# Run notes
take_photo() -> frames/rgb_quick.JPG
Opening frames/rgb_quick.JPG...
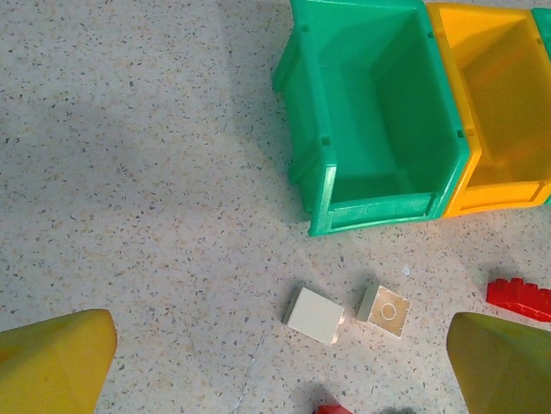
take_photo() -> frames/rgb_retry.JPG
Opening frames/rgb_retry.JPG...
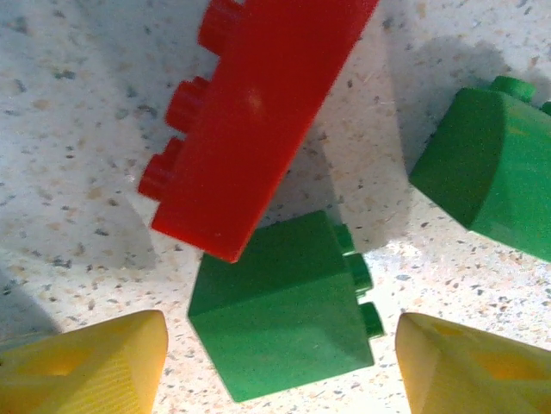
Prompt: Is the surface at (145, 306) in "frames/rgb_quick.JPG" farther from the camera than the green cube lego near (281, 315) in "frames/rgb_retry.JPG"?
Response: yes

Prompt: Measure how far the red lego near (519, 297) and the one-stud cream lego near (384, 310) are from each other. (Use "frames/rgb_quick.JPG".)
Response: 5.1 inches

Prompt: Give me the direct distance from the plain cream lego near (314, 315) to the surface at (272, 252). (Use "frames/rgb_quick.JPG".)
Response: 2.3 inches

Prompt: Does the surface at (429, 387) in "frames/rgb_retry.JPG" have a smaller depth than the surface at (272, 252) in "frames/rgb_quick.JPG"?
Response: yes

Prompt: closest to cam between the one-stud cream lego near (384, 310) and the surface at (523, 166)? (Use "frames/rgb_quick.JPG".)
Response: the one-stud cream lego near (384, 310)

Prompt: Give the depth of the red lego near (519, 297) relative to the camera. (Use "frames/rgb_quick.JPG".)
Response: 11.4 inches

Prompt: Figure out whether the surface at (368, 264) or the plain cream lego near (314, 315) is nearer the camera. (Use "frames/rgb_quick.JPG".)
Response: the plain cream lego near (314, 315)

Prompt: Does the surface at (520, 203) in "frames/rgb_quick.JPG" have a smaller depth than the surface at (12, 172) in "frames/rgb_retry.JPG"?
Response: no

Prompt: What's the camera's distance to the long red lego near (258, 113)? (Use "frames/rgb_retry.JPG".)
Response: 2.3 inches

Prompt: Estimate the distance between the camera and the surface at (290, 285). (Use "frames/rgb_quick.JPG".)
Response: 10.7 inches

